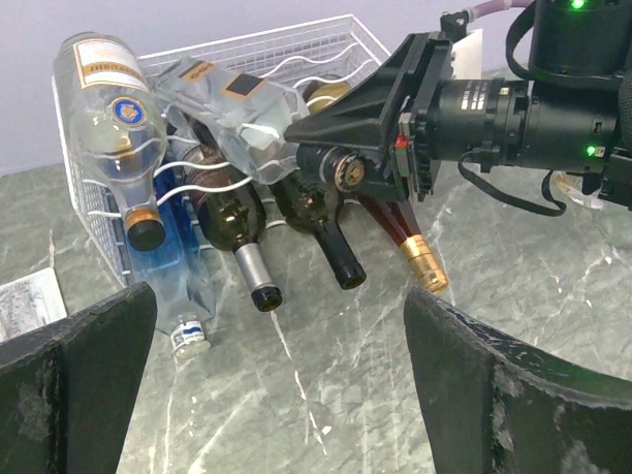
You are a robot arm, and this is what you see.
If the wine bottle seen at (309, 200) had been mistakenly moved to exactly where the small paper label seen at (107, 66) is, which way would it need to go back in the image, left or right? right
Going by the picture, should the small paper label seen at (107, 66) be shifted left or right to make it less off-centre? right
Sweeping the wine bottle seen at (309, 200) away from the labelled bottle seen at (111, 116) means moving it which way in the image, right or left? right
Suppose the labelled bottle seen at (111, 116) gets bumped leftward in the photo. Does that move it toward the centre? no
